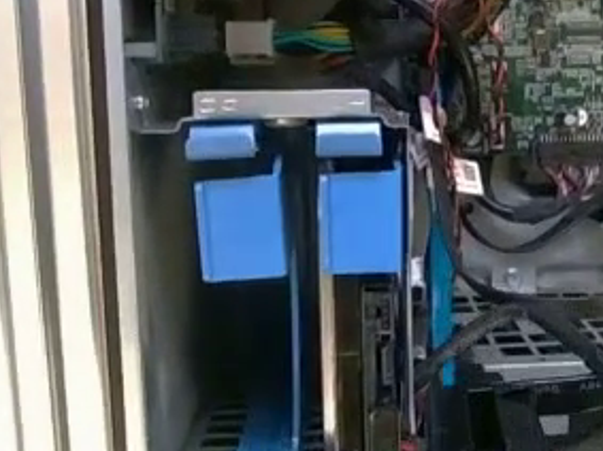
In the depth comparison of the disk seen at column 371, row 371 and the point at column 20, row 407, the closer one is the disk seen at column 371, row 371.
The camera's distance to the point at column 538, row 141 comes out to 34.4 cm.
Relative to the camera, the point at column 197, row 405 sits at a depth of 30.3 cm.
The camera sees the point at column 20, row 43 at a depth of 35.8 cm.
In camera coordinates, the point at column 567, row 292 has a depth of 36.7 cm.
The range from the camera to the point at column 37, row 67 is 35.9 cm.
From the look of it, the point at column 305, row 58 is 28.2 cm from the camera.
